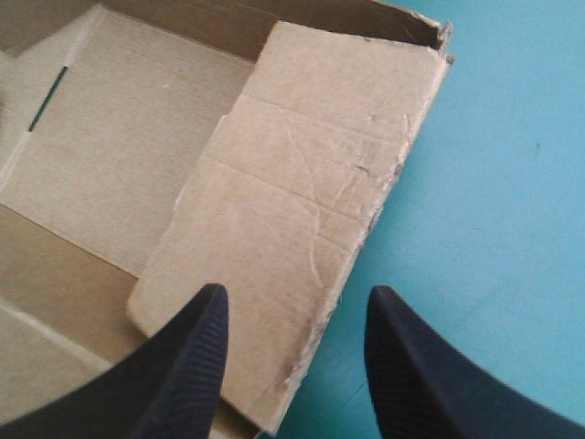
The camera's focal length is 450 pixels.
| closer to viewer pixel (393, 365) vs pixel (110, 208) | pixel (393, 365) |
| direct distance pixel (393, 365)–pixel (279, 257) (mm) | 114 |
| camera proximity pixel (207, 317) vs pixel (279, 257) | pixel (207, 317) |
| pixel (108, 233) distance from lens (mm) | 332 |
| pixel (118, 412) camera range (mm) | 64 |
